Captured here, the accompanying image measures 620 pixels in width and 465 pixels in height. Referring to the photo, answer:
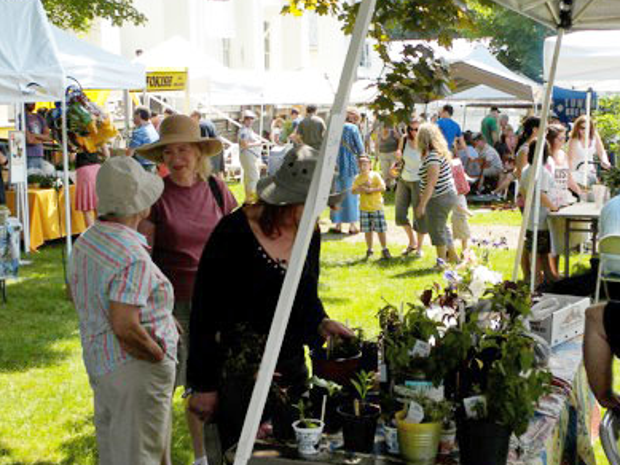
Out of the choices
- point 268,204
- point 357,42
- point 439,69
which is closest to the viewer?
point 357,42

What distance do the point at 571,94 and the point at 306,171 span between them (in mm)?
21069

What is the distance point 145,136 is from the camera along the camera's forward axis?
1381 cm

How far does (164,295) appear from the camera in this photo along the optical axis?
11.6ft

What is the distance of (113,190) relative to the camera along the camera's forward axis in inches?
133

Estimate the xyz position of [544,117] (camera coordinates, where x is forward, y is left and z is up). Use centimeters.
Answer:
(536, -146, 72)

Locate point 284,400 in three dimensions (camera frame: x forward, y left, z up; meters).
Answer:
(2.84, 0.08, -0.55)

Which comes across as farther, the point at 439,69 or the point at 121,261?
the point at 439,69

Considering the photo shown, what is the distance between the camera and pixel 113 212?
341 cm

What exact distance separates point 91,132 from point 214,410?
8.33 metres

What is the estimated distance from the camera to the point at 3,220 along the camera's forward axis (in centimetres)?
889

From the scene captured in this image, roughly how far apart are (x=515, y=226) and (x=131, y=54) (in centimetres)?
1891

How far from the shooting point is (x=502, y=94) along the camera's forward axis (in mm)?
19817

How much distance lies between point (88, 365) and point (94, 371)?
38 millimetres

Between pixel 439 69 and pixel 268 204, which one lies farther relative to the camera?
pixel 439 69

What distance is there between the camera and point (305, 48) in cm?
4062

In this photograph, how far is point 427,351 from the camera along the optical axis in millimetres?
2934

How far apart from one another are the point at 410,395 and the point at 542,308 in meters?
1.50

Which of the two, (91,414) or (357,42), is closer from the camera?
(357,42)

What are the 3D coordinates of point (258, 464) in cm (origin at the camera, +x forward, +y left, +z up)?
(274, 16, -72)

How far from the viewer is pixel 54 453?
5095 mm

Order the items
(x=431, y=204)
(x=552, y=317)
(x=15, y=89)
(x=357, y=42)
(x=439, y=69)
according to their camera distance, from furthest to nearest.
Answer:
(x=431, y=204)
(x=15, y=89)
(x=439, y=69)
(x=552, y=317)
(x=357, y=42)

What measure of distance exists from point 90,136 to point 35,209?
128cm
